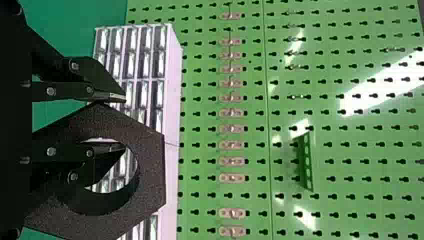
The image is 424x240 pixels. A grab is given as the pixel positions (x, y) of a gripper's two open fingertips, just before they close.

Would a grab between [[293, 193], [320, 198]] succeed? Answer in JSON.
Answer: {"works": false, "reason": "slips"}

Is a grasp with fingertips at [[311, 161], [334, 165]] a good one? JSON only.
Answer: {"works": false, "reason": "finger_hits_object"}

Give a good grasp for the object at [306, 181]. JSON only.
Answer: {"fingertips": [[299, 160], [321, 163]]}

